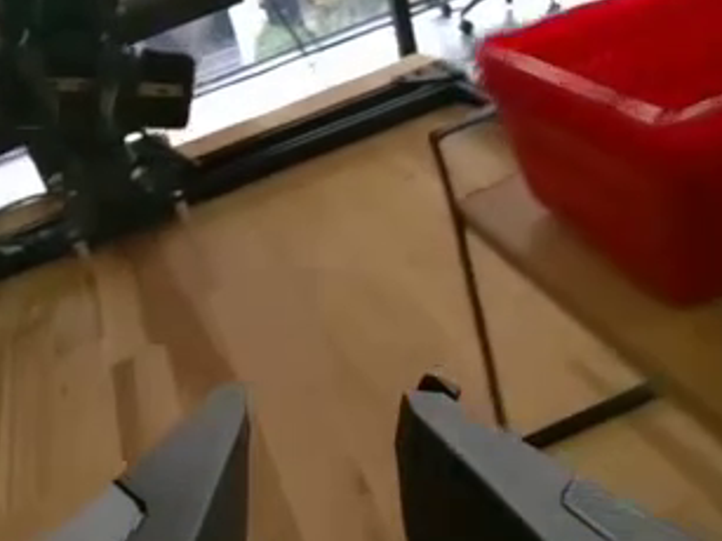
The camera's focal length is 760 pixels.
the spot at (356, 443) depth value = 44.6cm
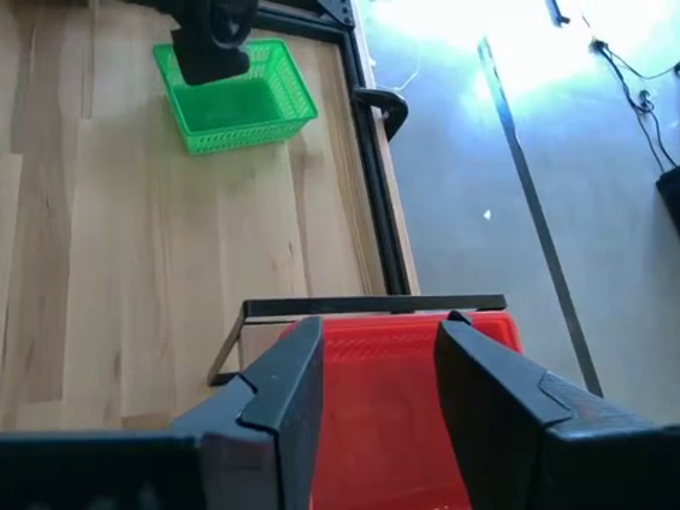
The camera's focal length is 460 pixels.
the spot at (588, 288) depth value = 202.3cm
